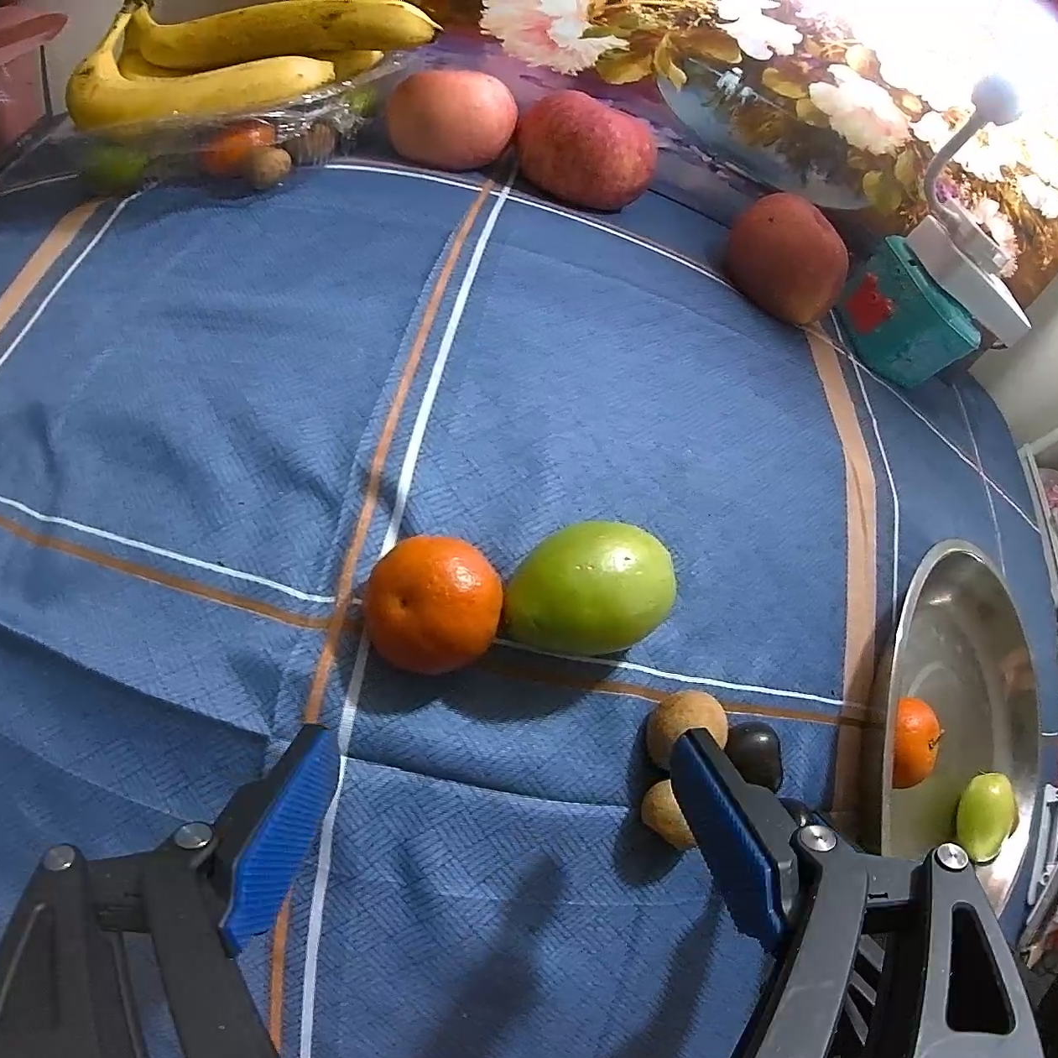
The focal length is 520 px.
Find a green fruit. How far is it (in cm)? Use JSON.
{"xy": [591, 588], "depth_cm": 12.8}
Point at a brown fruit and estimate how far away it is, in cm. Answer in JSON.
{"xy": [787, 259], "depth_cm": 20.0}
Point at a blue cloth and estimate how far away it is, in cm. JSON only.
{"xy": [83, 638], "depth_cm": 11.8}
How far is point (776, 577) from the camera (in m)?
0.18
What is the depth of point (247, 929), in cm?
6.3
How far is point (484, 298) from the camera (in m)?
0.18
